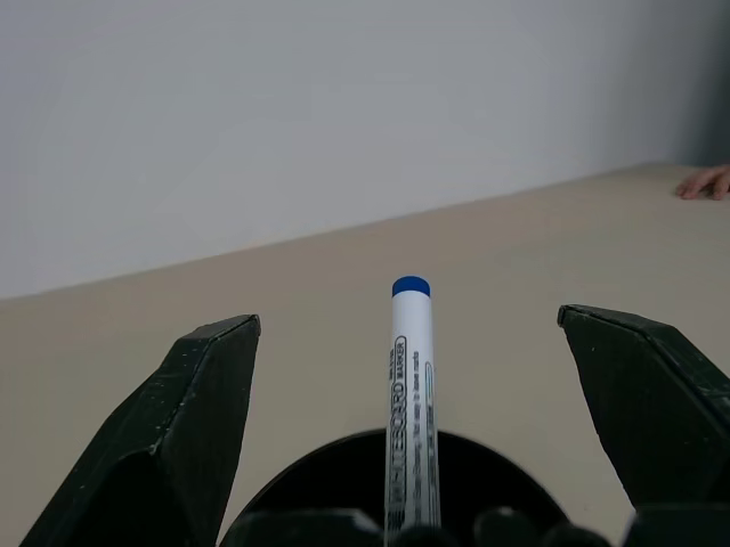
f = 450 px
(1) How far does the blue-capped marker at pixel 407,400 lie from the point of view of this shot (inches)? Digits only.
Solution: 4.4
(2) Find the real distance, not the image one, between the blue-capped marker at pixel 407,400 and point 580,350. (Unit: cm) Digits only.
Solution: 4.2
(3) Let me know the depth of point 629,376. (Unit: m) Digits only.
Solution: 0.078
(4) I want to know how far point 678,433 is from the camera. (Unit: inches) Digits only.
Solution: 2.6
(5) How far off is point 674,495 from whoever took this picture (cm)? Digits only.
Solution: 6.8
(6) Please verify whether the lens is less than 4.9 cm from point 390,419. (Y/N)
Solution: N
